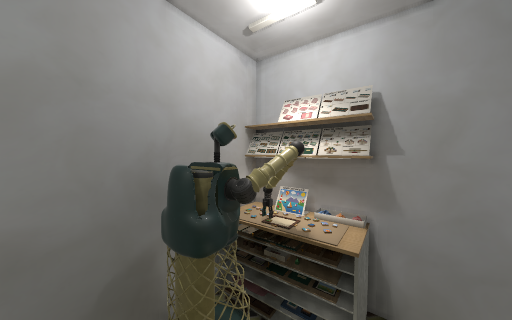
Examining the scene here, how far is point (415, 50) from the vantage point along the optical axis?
1500mm

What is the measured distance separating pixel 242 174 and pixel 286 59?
1.413 meters

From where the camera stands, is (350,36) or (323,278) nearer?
(323,278)

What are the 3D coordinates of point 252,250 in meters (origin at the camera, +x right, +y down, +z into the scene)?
(-0.032, 0.816, 1.708)

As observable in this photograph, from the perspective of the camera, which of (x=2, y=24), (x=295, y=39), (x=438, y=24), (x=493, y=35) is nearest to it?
(x=2, y=24)

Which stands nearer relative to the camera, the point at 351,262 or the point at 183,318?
the point at 183,318

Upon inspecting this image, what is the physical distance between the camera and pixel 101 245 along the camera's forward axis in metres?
1.163

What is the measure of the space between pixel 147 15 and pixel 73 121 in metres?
0.899

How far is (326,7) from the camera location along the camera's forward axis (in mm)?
1508

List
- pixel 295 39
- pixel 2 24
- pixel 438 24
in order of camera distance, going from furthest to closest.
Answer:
pixel 295 39 > pixel 438 24 > pixel 2 24

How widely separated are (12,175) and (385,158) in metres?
2.373

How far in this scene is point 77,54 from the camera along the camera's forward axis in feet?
3.462

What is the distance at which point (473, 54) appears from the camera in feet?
4.329

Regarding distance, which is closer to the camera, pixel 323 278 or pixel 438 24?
pixel 323 278

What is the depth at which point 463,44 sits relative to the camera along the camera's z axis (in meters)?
1.346

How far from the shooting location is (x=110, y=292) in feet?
3.956

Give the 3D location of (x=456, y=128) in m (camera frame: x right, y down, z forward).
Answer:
(1.456, -0.229, 1.375)

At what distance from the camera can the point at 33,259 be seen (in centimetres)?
94.3

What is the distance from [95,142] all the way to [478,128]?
2508 millimetres

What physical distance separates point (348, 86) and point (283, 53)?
0.863 m

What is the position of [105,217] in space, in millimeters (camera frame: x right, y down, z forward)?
(-934, 357, 1176)

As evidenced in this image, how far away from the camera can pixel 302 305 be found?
1416mm

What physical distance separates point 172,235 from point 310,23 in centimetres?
199.6
